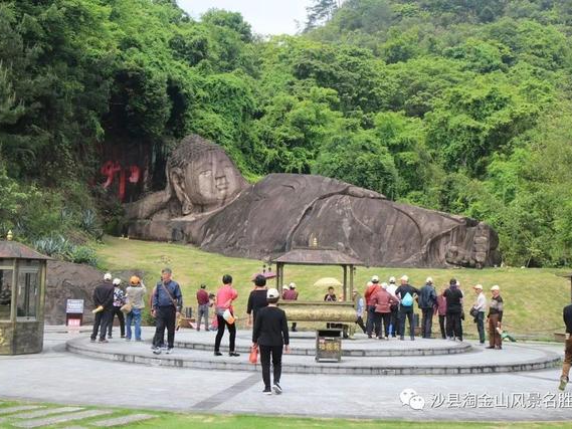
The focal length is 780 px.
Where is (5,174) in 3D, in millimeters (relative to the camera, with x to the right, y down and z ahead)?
(-11666, -1672, 32522)

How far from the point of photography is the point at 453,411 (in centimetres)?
1087

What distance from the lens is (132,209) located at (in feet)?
143

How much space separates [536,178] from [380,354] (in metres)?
34.4

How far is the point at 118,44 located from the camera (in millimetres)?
46702

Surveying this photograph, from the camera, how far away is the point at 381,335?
75.2ft

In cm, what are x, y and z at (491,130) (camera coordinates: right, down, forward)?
(1455, -599, 5531)

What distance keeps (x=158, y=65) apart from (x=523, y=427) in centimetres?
4092

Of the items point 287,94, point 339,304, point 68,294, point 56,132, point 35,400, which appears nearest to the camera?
point 35,400

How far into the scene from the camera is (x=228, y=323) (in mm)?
15247

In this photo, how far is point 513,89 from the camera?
60265mm

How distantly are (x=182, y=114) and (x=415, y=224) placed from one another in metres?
20.0

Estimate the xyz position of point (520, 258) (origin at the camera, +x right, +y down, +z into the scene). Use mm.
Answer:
(12883, 2433, 42880)

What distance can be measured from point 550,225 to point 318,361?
31.9m

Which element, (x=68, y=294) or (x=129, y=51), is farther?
(x=129, y=51)

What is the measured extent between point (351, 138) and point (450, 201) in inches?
314

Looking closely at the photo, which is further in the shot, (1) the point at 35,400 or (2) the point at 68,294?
(2) the point at 68,294

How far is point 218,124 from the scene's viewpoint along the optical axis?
51.1 meters

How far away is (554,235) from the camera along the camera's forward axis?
42871 mm

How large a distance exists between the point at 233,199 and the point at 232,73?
21.0 metres

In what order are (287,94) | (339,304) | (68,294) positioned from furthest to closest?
(287,94) > (68,294) > (339,304)

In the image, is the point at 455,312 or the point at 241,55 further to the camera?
the point at 241,55

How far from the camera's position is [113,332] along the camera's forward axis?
24.3m
